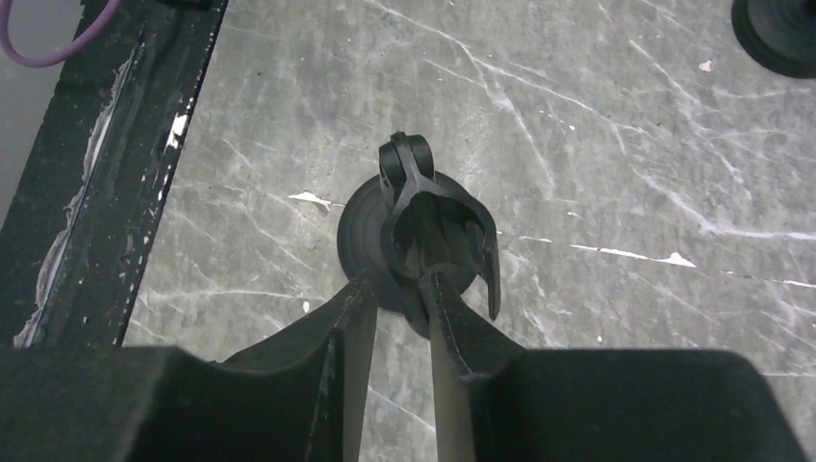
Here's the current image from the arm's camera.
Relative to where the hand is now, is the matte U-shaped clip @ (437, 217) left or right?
The side of the gripper that the matte U-shaped clip @ (437, 217) is on is the right.
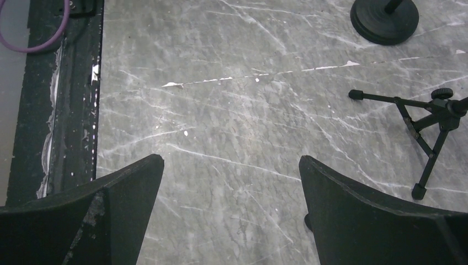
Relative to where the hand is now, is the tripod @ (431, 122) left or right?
The side of the gripper that the tripod @ (431, 122) is on is the right.
